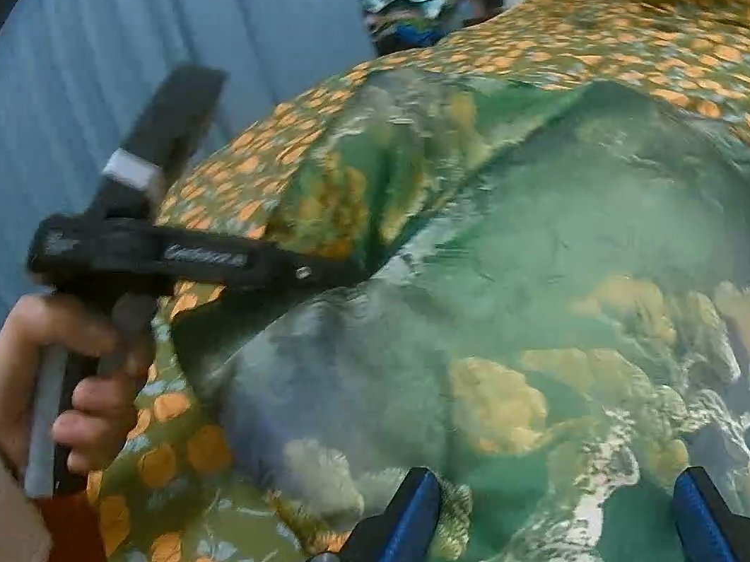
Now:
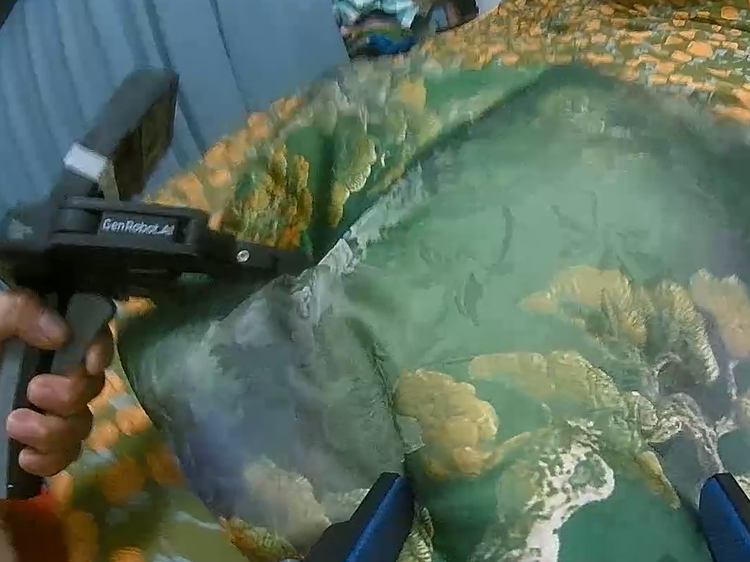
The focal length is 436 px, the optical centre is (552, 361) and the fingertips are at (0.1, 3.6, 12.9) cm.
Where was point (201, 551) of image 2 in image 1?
[243, 536]
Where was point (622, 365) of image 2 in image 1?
[654, 362]
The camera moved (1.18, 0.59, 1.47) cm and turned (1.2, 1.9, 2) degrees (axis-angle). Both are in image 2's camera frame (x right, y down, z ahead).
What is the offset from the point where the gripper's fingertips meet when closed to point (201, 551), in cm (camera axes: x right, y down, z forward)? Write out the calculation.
Same point in image 1: (243, 536)
Lens distortion: too large to triangulate
Depth by eye ≈ 15.0 cm
Right of the camera ≈ -17.8 cm
Down from the camera ≈ 9.6 cm
Offset = (right, down, depth) − fingertips = (-17.8, 9.6, 15.0) − (0.1, 3.6, 12.9) = (-17.9, 6.0, 2.1) cm
Between the fingers? no
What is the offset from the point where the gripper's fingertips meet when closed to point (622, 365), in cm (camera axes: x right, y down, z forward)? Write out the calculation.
Same point in image 1: (654, 362)
Lens distortion: too large to triangulate
Depth by eye ≈ 12.0 cm
Right of the camera = (x − centre x) × depth / focal length = (622 − 552) × 12.0 / 436 = 1.9 cm
Down from the camera = (y − centre y) × depth / focal length = (365 − 361) × 12.0 / 436 = 0.1 cm
Offset = (right, down, depth) − fingertips = (1.9, 0.1, 12.0) − (0.1, 3.6, 12.9) = (1.8, -3.5, -0.9) cm
Between the fingers? no
